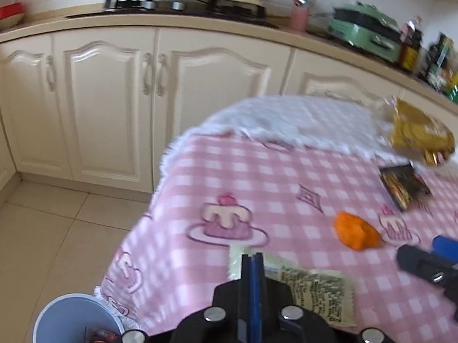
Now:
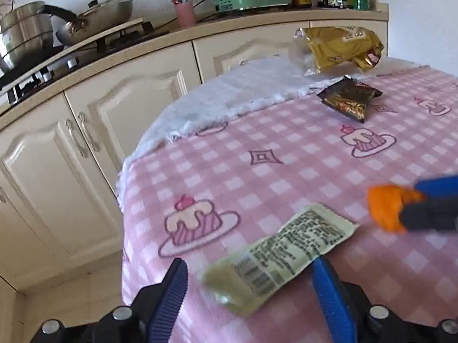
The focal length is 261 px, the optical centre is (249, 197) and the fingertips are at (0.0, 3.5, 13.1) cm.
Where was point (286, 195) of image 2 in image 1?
[312, 242]
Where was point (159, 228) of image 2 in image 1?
[196, 210]
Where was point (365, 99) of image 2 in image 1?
[414, 192]
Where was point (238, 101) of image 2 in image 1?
[310, 132]
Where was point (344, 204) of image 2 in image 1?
[353, 276]
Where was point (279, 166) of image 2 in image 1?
[318, 213]
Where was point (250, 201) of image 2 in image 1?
[281, 231]
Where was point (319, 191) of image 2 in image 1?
[339, 254]
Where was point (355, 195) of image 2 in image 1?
[365, 272]
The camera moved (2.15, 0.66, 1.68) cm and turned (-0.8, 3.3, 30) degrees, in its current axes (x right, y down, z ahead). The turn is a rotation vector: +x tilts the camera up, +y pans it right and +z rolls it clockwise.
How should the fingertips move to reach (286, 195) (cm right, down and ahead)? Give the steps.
Same point in image 1: (312, 242)
Lens distortion: too large to triangulate
Depth by eye: about 17.1 cm
Right of the camera = (x - centre x) * depth / focal length = (286 - 249) * 17.1 / 261 = 2.4 cm
Down from the camera = (y - centre y) * depth / focal length = (195 - 197) * 17.1 / 261 = -0.1 cm
Offset = (right, down, depth) - fingertips = (2.4, -0.1, 17.1) - (0.0, 3.5, 13.1) = (2.4, -3.6, 4.0) cm
Between the fingers? no
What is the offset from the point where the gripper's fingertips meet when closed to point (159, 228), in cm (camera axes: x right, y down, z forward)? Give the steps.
Same point in image 1: (196, 210)
Lens distortion: too large to triangulate
Depth by eye: about 16.7 cm
Right of the camera: about -6.0 cm
Down from the camera: about 2.1 cm
Offset = (right, down, depth) - fingertips = (-6.0, 2.1, 16.7) - (0.0, 3.5, 13.1) = (-6.0, -1.4, 3.6) cm
Between the fingers? no
